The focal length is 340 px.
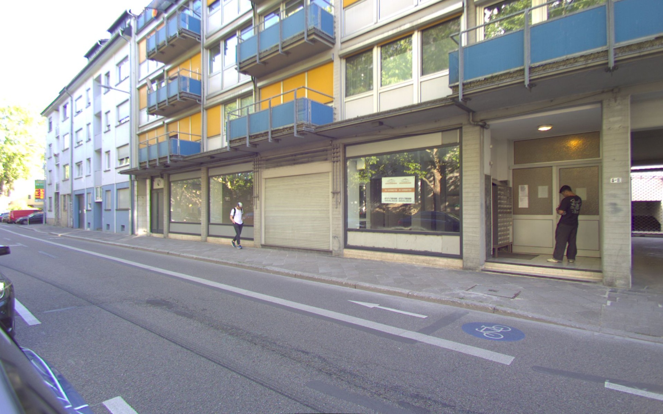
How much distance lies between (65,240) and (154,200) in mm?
7156

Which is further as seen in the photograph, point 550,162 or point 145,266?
point 145,266

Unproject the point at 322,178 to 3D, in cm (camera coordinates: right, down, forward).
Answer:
(-13, -85, 1110)

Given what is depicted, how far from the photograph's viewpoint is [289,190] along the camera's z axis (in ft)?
39.8

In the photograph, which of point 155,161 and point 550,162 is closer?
point 550,162

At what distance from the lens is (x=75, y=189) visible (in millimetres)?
30993

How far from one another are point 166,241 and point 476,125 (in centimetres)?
1529

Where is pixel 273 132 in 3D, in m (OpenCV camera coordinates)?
(-1.60, -2.17, 10.47)

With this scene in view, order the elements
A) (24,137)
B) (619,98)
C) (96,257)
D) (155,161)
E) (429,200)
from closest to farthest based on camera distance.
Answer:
(619,98), (96,257), (429,200), (155,161), (24,137)

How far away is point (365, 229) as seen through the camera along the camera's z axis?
991 centimetres

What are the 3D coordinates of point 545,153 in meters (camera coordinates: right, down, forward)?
(5.72, -1.33, 9.01)

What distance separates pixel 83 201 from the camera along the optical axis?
1183 inches

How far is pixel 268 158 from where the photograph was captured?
12.6 meters

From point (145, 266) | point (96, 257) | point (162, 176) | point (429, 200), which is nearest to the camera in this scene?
point (145, 266)

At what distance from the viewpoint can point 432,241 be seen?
858 cm

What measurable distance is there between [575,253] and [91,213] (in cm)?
3130

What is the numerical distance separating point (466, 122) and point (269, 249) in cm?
796

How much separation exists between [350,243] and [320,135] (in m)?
3.25

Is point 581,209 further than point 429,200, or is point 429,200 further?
point 429,200

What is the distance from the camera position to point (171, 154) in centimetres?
1488

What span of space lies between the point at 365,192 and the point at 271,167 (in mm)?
3622

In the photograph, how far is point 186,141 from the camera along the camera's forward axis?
15.3 metres

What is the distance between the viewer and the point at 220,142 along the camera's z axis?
1511cm
